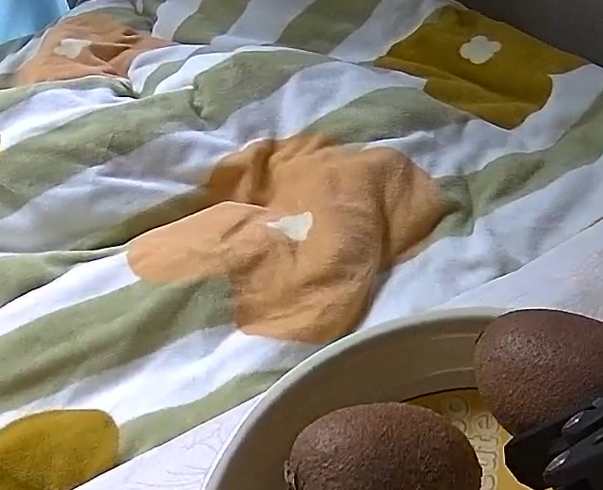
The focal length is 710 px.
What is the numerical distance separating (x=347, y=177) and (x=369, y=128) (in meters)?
0.078

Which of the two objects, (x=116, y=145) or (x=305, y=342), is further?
(x=116, y=145)

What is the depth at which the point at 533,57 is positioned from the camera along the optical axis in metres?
0.789

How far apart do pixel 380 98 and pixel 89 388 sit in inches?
16.66

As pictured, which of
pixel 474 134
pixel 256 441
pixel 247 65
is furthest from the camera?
pixel 247 65

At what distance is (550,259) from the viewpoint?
35.6 cm

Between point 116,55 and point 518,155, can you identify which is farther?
point 116,55

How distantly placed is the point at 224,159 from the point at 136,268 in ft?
0.546

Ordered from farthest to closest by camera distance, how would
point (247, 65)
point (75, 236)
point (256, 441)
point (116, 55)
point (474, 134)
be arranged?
point (116, 55)
point (247, 65)
point (474, 134)
point (75, 236)
point (256, 441)

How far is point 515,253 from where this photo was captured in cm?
59.8

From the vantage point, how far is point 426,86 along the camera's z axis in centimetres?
80.4

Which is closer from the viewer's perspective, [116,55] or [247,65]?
[247,65]

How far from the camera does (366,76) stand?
770 mm

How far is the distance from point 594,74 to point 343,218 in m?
0.355

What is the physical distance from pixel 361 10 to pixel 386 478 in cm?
84.0

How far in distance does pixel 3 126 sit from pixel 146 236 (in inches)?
9.63

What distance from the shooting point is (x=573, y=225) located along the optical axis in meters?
0.600

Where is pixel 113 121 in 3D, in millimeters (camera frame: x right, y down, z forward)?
(-193, -137, 720)

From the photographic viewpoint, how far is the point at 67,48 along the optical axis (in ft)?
3.157

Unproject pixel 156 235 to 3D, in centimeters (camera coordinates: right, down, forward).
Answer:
(-13.1, -1.1, 63.9)

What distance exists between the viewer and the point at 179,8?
3.376ft

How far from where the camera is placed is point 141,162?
69.8 cm

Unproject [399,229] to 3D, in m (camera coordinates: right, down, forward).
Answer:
(0.088, -0.016, 0.631)
